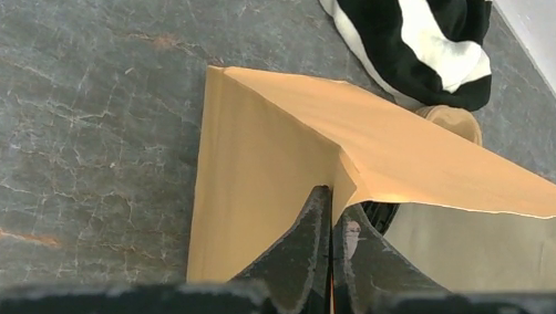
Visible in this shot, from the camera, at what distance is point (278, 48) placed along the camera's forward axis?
1.472ft

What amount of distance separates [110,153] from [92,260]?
7.8 cm

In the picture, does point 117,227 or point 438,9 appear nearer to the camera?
point 117,227

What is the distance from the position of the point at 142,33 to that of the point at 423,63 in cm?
27.3

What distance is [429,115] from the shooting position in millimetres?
458

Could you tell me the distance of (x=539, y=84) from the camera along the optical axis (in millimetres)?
719

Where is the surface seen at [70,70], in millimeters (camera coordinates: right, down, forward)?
(-145, -62, 355)

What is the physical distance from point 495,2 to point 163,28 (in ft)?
1.640

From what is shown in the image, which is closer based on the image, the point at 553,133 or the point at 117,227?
the point at 117,227

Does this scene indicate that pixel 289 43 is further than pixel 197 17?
Yes

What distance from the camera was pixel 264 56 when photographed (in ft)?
1.445

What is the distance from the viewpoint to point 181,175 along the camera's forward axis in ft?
1.311

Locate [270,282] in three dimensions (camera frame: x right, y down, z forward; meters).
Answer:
(-0.001, 0.021, 0.082)

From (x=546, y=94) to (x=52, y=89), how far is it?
2.321ft

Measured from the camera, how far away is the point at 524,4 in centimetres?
65.5

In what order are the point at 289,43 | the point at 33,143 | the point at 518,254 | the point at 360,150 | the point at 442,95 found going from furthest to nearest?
the point at 442,95 > the point at 289,43 > the point at 33,143 > the point at 518,254 > the point at 360,150

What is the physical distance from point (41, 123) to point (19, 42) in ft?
0.181

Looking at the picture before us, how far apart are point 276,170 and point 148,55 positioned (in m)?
0.221

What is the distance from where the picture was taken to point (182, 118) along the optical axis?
15.72 inches

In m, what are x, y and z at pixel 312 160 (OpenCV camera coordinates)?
(0.013, 0.001, 0.173)

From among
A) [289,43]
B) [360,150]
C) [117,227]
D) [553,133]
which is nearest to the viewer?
[360,150]

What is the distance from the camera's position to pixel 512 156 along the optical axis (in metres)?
0.671

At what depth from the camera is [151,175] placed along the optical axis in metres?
0.386
